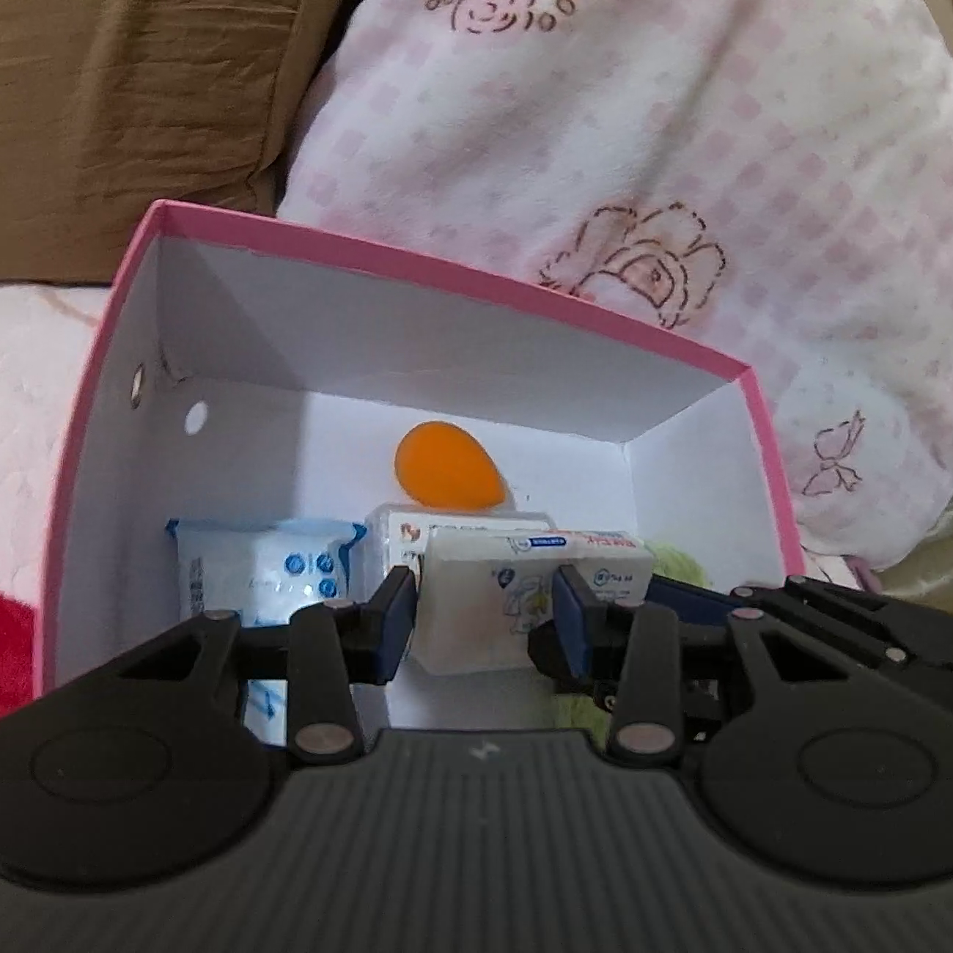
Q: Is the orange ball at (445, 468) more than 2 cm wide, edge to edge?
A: Yes
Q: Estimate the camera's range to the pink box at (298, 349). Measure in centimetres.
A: 23
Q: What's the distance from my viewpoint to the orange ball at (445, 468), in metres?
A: 0.24
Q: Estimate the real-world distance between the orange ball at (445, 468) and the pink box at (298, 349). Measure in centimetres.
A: 8
